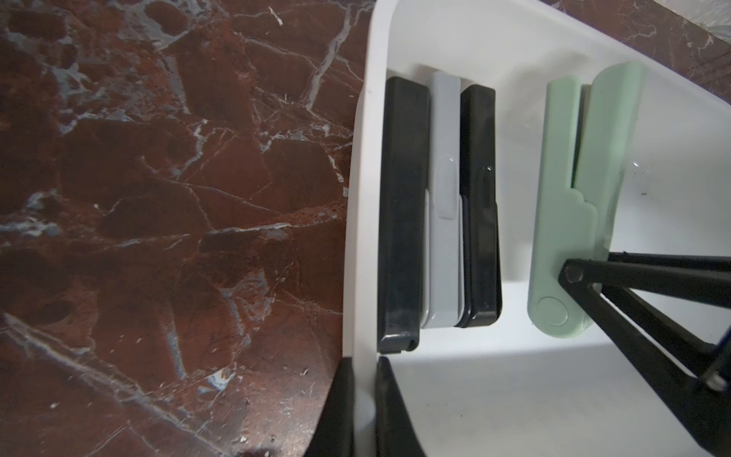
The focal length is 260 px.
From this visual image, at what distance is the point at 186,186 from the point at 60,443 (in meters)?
0.119

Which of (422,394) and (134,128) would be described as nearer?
(134,128)

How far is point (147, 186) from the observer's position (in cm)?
13.2

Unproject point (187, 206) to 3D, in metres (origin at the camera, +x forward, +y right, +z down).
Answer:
(0.137, -0.094, -0.010)

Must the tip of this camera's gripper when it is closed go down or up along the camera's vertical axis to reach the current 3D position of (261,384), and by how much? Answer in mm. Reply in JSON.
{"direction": "down", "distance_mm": 31}

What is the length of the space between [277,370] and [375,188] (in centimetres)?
11.6

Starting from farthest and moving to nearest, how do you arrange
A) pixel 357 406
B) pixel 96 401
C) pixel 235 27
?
pixel 235 27
pixel 96 401
pixel 357 406

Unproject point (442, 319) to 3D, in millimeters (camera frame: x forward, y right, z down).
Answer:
(143, 44, 48)

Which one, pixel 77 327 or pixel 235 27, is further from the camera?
pixel 235 27

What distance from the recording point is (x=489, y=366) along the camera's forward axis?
0.188 meters

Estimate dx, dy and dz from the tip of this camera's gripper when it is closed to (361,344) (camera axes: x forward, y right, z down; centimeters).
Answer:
(-1.3, -0.1, -1.5)

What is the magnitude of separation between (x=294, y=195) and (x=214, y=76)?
7.7cm

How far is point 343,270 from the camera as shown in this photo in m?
0.161

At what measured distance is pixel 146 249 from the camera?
0.424 feet

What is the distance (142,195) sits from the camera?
13.1 cm

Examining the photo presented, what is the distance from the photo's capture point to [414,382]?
0.165 meters

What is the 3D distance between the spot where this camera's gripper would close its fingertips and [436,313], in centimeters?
6.2

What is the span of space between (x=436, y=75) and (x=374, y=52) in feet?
0.224

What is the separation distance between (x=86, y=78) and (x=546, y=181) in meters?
0.249

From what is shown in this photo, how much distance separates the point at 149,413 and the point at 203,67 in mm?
171

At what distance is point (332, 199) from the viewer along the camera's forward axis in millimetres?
163

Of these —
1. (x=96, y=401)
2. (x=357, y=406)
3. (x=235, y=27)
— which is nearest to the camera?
(x=357, y=406)

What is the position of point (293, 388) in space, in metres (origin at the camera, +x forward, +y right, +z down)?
(0.146, -0.040, 0.086)

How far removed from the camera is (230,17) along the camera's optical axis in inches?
5.99

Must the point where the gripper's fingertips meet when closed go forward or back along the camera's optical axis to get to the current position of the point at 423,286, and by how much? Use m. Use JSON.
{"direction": "forward", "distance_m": 0.046}

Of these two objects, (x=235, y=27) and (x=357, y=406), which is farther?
(x=235, y=27)

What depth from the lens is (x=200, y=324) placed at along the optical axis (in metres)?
0.134
